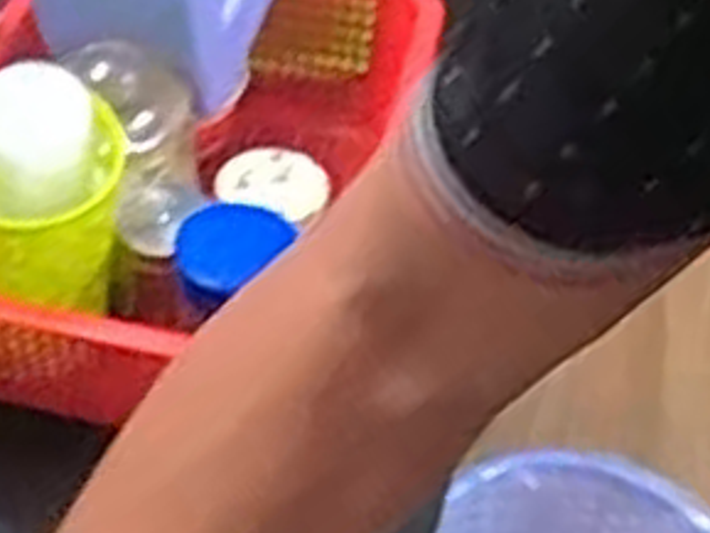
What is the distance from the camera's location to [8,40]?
2.620 ft

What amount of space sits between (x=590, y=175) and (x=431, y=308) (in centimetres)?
8.4

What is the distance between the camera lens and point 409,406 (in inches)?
18.51

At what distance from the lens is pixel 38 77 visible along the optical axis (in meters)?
0.661

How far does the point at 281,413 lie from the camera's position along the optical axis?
454 millimetres

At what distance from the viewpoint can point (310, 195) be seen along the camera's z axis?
74.9 centimetres

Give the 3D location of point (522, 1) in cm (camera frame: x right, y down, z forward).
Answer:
(3.7, -6.0, 38.3)

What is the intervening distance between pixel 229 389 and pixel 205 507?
1.34 inches

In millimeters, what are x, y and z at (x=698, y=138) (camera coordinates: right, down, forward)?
(75, -28, 381)

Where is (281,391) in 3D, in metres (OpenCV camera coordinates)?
(-0.020, 0.035, 0.454)

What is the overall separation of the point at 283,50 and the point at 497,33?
0.499 m

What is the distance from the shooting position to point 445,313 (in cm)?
45.7

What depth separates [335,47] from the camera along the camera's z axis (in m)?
0.883

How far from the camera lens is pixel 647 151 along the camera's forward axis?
381 millimetres

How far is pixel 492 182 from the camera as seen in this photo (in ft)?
1.300
